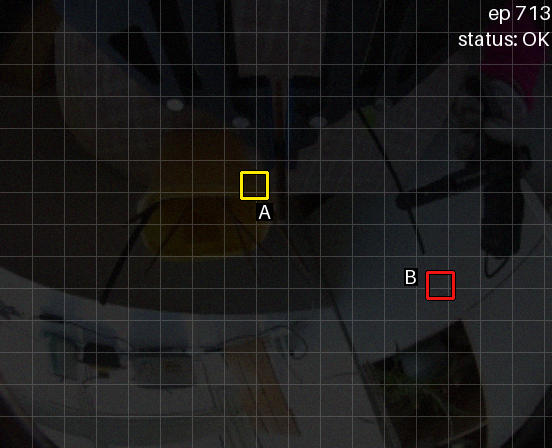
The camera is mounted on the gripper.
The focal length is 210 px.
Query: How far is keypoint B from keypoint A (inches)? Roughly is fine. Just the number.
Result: 19
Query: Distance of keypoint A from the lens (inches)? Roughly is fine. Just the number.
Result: 8
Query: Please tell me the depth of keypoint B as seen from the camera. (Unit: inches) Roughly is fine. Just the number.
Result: 15
